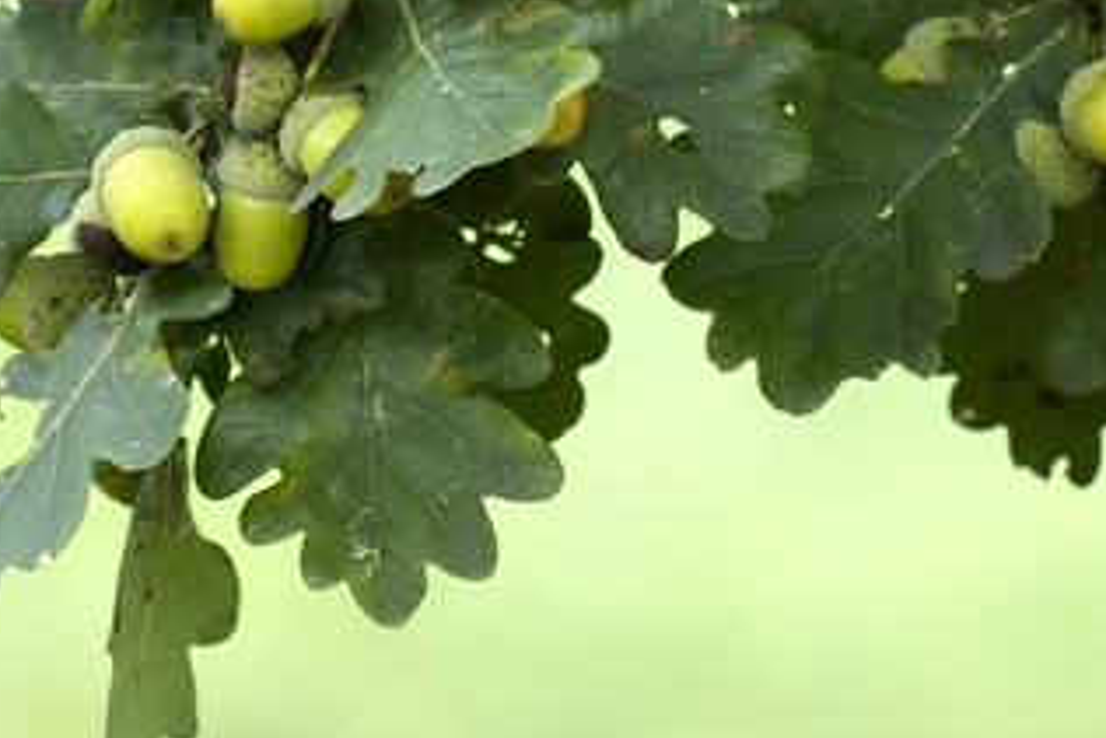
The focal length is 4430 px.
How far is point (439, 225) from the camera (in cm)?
80.0
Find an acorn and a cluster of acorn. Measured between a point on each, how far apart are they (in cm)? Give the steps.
Acorn: at (257, 218), depth ≈ 77.6 cm
Cluster of acorn: at (267, 78), depth ≈ 78.1 cm
Gap across the image ≈ 2.5 cm
Depth gap = 78.1 - 77.6 = 0.5 cm
Total distance = √(gap across the image² + depth gap²) = √(2.5² + 0.5²) = 2.5 cm
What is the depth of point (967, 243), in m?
0.854
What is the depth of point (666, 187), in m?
0.802
